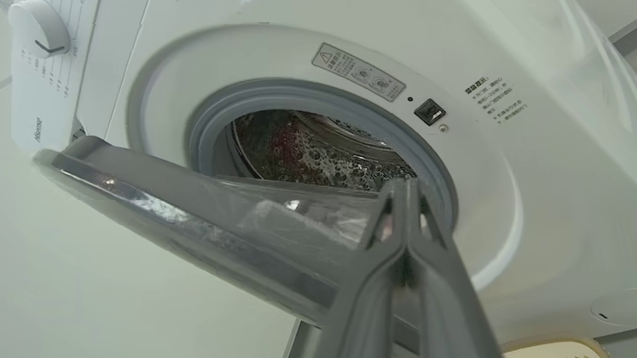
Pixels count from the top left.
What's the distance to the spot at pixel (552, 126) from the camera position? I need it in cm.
24.7
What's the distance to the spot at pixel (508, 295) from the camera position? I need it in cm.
42.6
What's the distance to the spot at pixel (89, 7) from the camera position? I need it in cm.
33.5
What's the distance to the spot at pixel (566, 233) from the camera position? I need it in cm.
32.0
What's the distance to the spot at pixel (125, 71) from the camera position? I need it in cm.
37.1
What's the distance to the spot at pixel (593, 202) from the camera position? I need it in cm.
28.4
